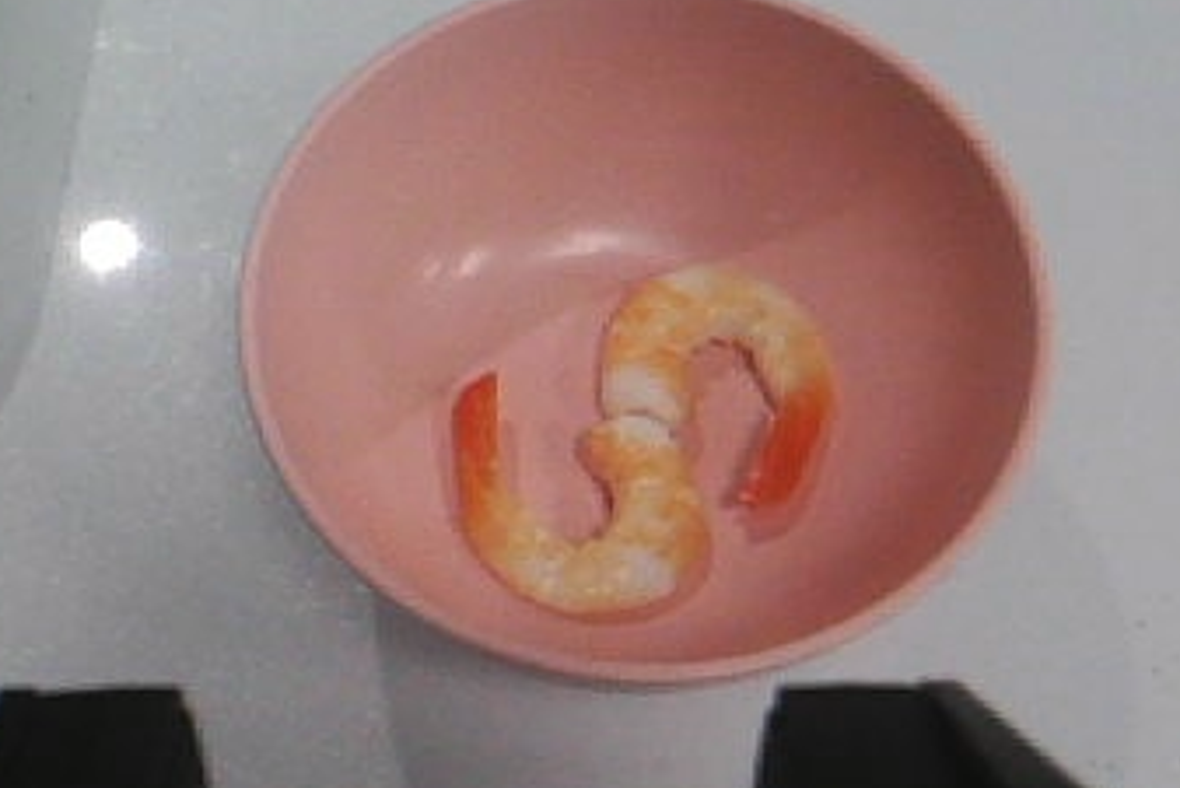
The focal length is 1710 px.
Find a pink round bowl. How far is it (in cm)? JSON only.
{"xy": [383, 148], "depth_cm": 30.6}
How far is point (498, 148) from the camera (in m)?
0.322
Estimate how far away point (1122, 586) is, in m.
0.315
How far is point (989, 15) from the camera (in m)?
0.380
